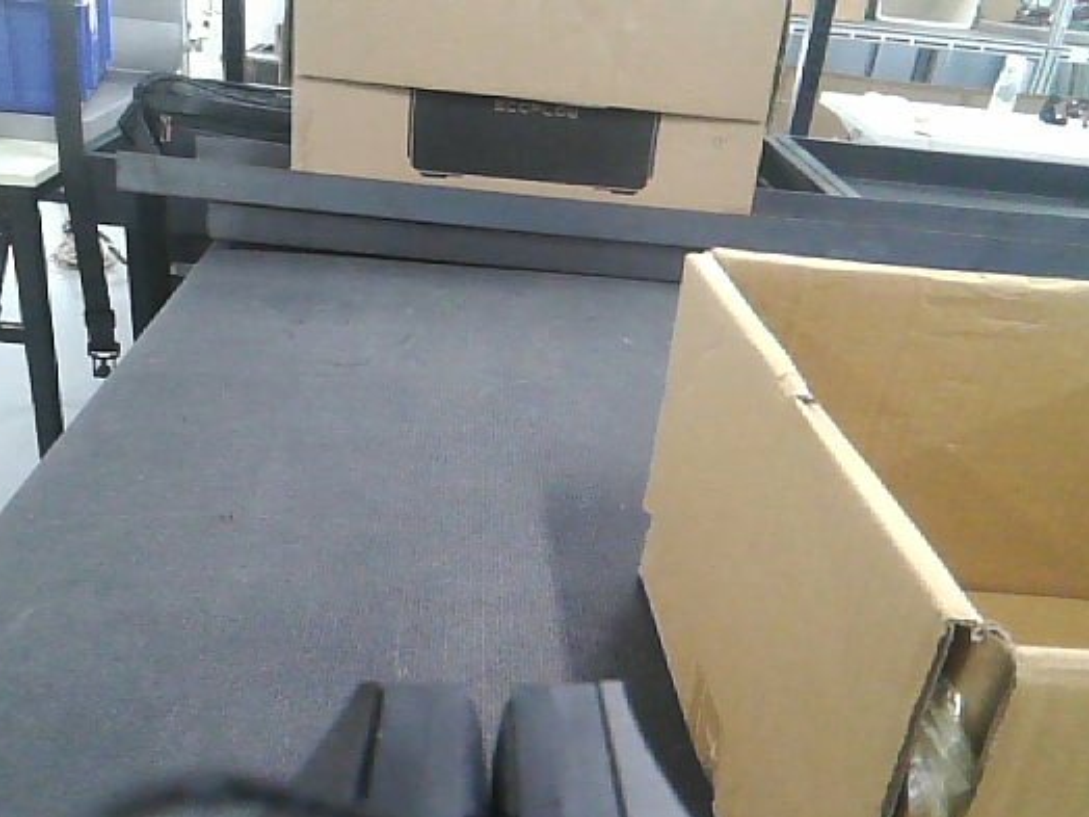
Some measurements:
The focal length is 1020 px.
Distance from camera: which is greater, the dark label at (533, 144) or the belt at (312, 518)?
dark label
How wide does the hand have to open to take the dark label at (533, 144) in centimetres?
7.5
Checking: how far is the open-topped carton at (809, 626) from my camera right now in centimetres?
33.1
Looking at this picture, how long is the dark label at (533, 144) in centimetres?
24.3
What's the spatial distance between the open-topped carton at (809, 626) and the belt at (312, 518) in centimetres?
36.0
